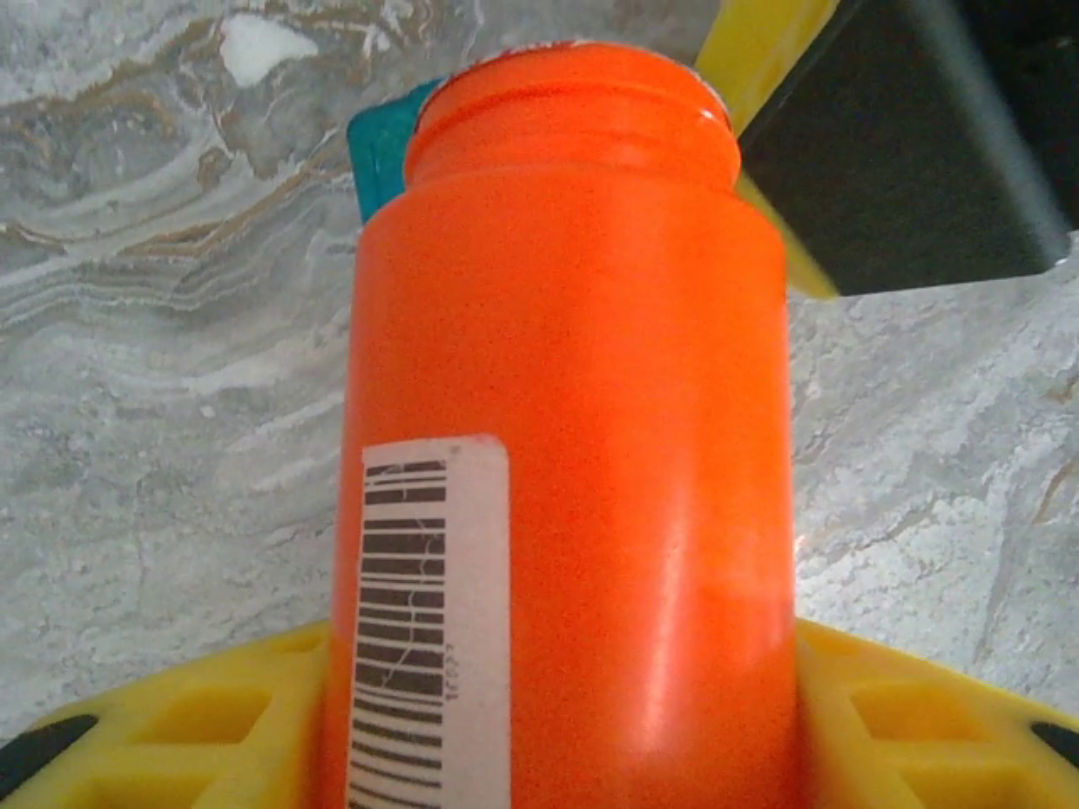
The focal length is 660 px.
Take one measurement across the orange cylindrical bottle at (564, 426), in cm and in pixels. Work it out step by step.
Real size ≈ 4.5 cm
Edge pixels: (346, 426), (788, 426)
Apparent size = 788 − 346 = 442 px
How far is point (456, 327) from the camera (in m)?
0.06
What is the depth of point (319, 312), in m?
0.15
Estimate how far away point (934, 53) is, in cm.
8.6
